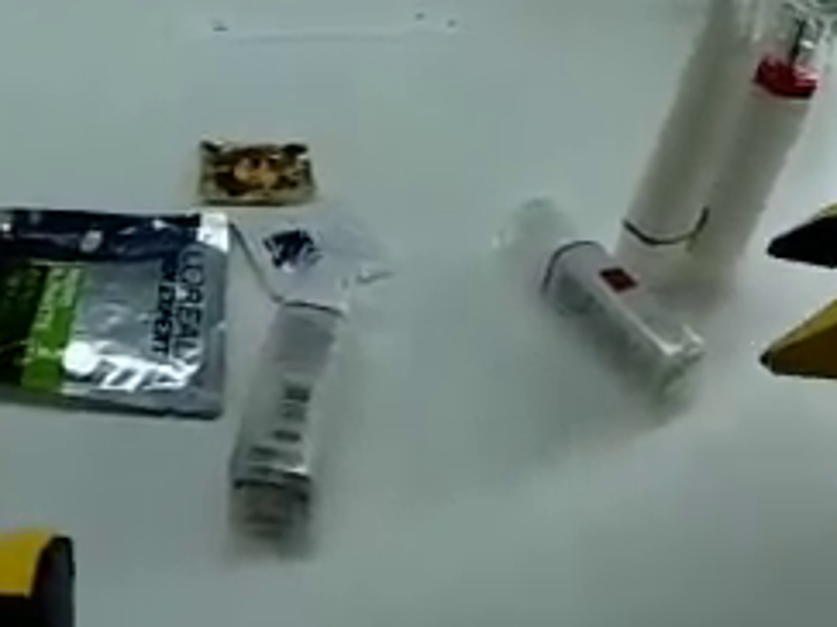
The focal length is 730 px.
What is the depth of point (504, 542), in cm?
23.5
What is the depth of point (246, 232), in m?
0.34
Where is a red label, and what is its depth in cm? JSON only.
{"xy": [601, 308], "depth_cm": 32.6}
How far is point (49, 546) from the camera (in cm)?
8.6
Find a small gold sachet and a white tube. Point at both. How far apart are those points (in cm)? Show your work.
Small gold sachet: at (253, 177), depth ≈ 38.5 cm
White tube: at (683, 122), depth ≈ 33.1 cm
Offset in the image plane ≈ 22.1 cm
Depth offset = 38.5 - 33.1 = 5.4 cm
Total distance = √(offset in the image plane² + depth offset²) = √(22.1² + 5.4²) = 22.8 cm
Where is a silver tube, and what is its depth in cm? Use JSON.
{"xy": [277, 411], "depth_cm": 22.4}
